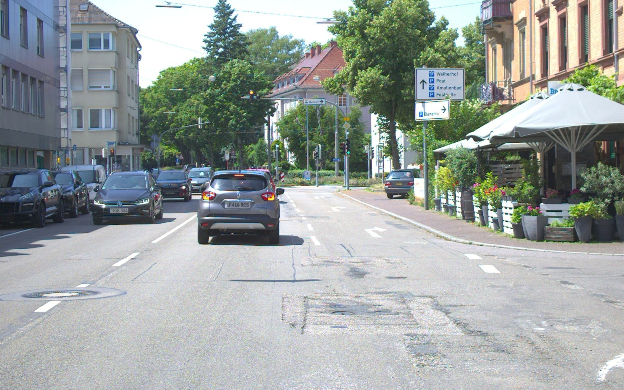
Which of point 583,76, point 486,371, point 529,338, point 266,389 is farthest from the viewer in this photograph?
point 583,76

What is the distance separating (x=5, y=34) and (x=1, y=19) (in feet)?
1.86

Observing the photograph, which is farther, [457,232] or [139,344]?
[457,232]

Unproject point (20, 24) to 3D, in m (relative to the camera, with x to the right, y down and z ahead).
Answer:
(-11.45, -6.56, 44.10)

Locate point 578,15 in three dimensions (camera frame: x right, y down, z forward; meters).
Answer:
(8.62, -5.59, 35.68)

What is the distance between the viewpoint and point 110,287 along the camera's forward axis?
14.7 metres

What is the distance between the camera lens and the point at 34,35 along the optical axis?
4750 centimetres

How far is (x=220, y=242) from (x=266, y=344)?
13470mm

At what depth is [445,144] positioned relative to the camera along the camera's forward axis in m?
40.5

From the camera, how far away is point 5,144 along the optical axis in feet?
142

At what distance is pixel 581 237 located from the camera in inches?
995

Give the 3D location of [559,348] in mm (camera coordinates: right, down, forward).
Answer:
(2227, 1397, 9950)

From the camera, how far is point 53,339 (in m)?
10.1

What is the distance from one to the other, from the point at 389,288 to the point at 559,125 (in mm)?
11740

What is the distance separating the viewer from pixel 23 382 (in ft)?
26.2

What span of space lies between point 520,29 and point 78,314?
35.3 m

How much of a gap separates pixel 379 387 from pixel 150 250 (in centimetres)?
1401

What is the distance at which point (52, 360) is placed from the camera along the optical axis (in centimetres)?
899

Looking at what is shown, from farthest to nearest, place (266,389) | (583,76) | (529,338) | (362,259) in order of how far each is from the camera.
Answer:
(583,76) > (362,259) > (529,338) > (266,389)

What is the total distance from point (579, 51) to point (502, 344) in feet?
89.1

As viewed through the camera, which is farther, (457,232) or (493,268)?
(457,232)

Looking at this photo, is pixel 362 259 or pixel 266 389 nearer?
pixel 266 389

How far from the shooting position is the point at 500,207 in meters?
30.3
